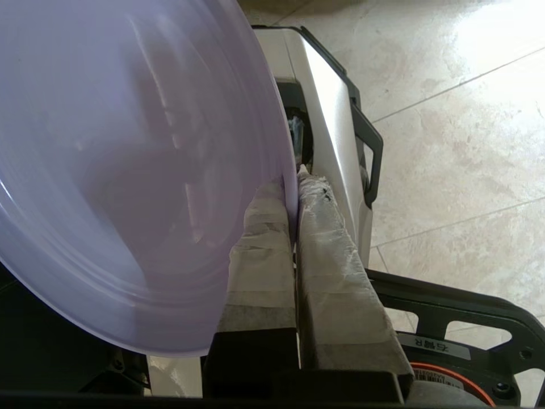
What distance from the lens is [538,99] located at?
79.1 centimetres

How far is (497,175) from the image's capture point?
87.2 cm

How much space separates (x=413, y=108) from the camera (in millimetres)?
875

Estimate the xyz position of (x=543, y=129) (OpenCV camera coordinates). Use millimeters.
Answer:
(593, -164, 809)

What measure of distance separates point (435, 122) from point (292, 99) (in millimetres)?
384

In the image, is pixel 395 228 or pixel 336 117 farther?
pixel 395 228

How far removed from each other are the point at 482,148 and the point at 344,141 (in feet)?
1.236

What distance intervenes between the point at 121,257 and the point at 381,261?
0.929m

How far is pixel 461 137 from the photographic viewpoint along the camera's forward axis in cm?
86.4

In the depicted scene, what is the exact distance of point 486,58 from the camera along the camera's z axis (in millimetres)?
790

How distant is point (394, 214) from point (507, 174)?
0.272m

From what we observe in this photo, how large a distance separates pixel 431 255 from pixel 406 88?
0.445m

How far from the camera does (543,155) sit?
2.714 ft

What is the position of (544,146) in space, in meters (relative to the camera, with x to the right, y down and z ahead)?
(0.605, -0.129, 0.820)

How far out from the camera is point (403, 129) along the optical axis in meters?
0.900

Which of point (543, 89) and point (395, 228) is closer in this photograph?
point (543, 89)

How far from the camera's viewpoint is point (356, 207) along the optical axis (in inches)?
29.41

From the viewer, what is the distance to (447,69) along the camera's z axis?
0.821 meters

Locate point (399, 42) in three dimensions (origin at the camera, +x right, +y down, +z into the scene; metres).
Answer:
(0.289, -0.366, 0.831)

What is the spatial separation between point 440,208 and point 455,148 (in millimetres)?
158

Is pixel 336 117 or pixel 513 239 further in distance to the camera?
pixel 513 239
